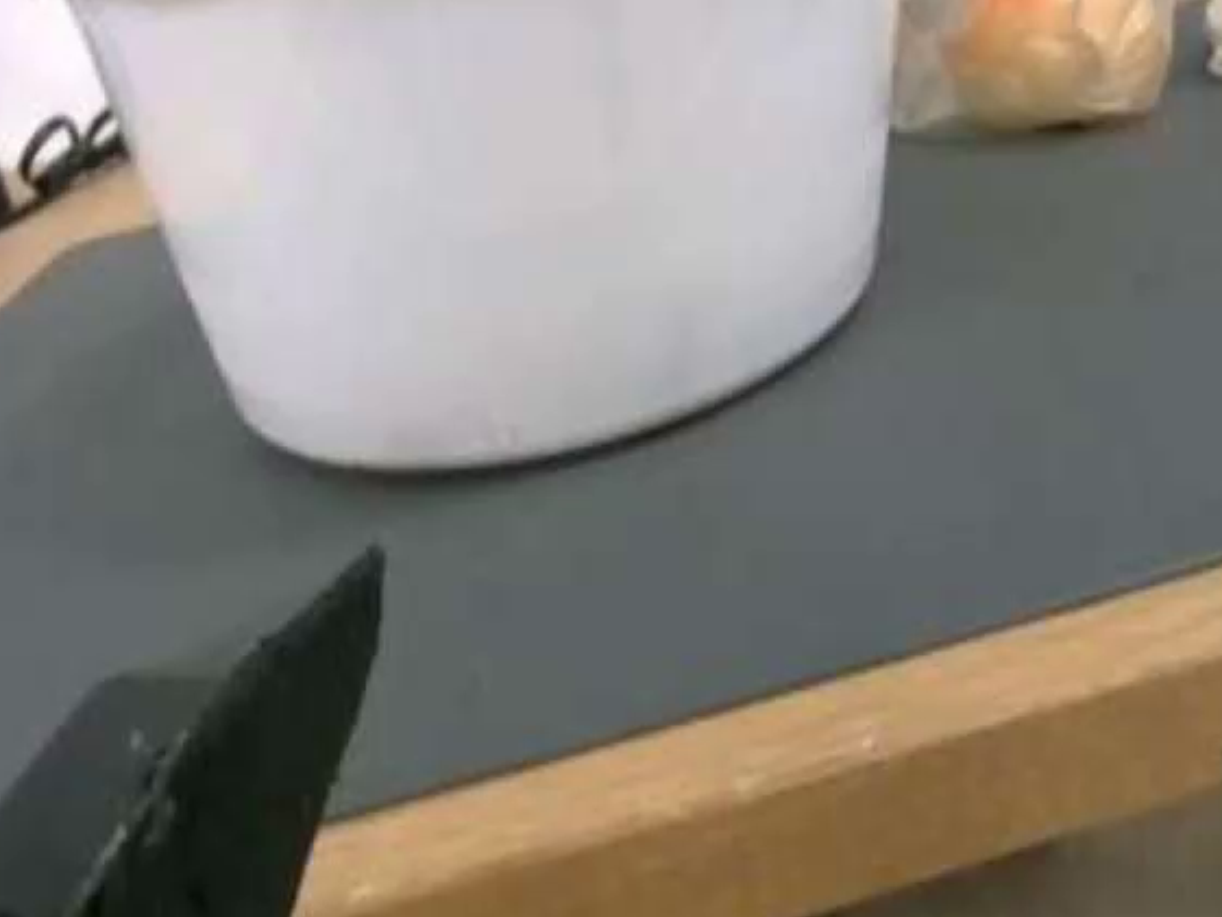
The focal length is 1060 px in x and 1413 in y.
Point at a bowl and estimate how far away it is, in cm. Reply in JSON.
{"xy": [526, 149], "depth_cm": 20.2}
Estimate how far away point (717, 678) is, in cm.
18.0
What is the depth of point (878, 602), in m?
0.189
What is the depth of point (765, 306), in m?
0.242
